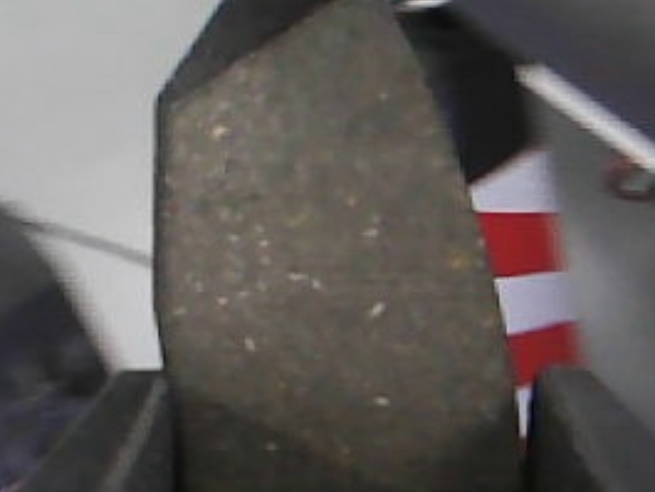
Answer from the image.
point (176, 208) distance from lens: 5.0 inches.
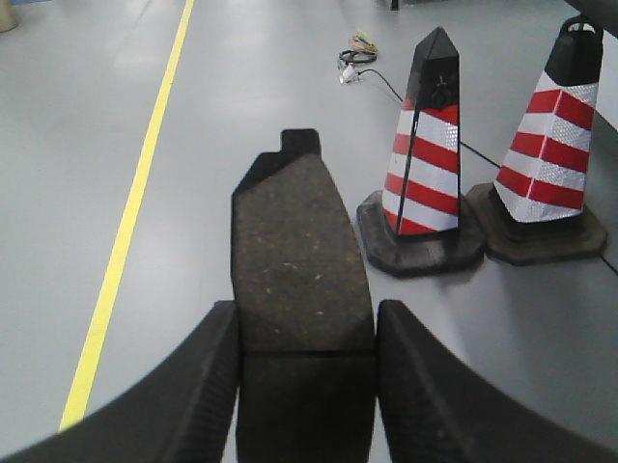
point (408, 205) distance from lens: 53.4 inches.
